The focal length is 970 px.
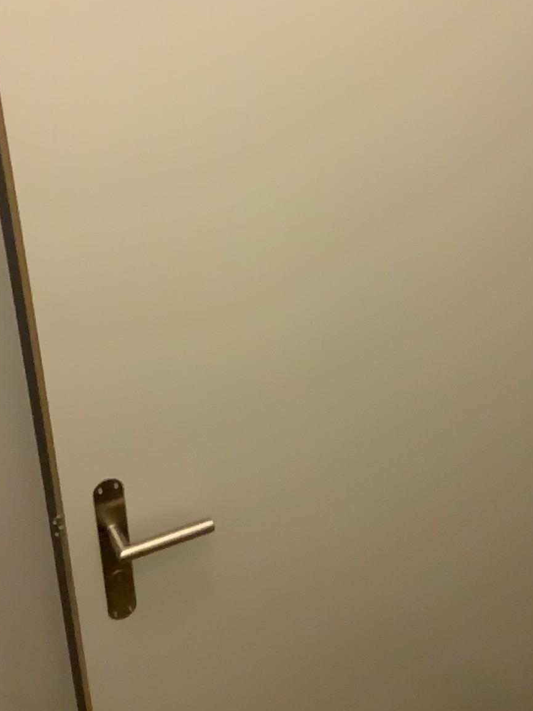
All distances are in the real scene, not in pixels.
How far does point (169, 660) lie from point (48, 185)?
2.48 feet

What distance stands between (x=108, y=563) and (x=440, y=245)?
24.1 inches

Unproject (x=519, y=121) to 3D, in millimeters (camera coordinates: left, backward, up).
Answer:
(-338, -1287, 313)

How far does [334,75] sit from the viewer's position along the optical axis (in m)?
1.12

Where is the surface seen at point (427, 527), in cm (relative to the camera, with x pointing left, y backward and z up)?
(-25, -157, -27)

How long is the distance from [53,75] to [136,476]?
535 millimetres

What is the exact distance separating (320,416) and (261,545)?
0.22 metres

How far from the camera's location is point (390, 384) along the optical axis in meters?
1.39

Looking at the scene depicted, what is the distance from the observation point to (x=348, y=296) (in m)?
1.28

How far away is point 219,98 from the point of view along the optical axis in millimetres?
1069

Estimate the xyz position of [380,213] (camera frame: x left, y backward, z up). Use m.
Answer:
(-0.15, -1.25, 0.18)

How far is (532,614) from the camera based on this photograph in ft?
6.02

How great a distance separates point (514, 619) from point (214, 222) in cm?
106

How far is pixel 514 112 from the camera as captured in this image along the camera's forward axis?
4.18ft

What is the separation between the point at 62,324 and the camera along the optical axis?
111 centimetres

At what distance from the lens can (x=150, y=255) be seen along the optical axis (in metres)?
1.12

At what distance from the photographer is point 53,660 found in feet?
6.23
